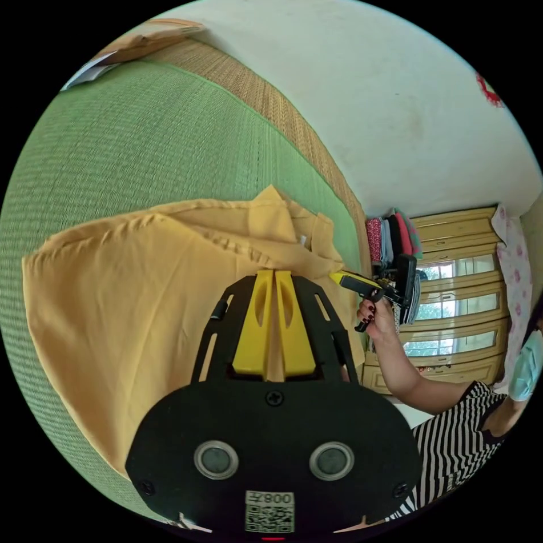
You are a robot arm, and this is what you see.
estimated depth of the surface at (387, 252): 36 in
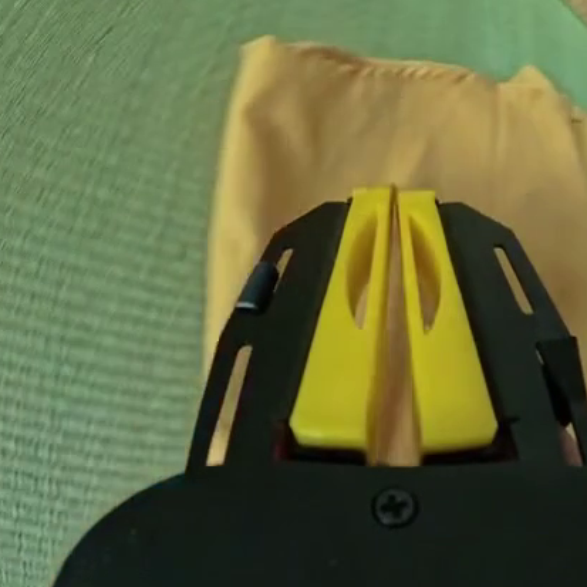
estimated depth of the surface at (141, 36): 6 in
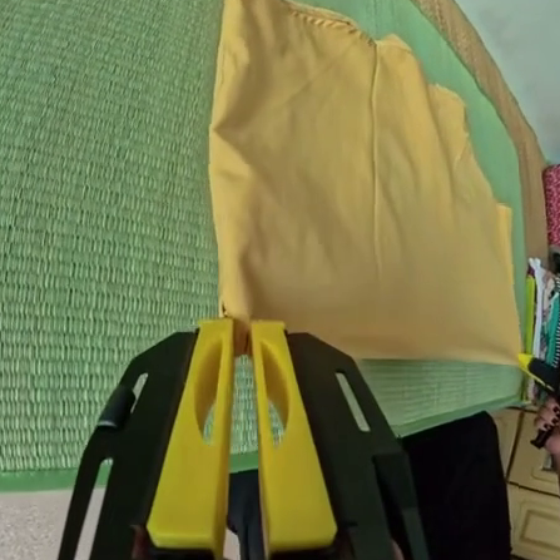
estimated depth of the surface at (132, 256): 7 in
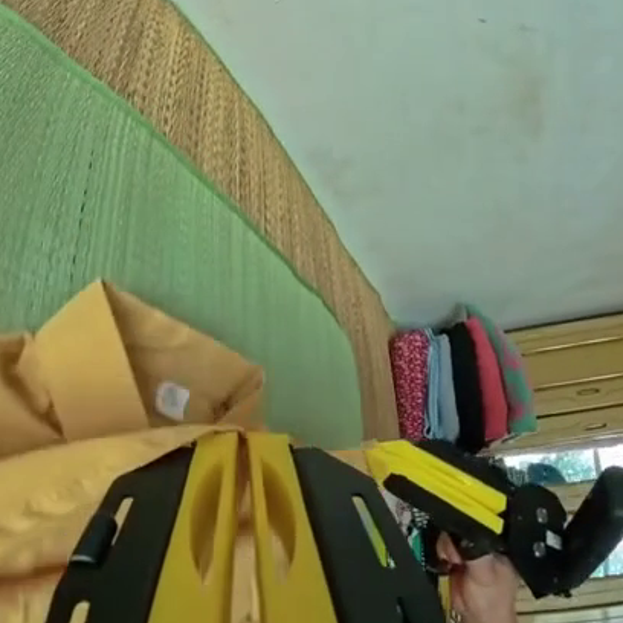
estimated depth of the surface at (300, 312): 24 in
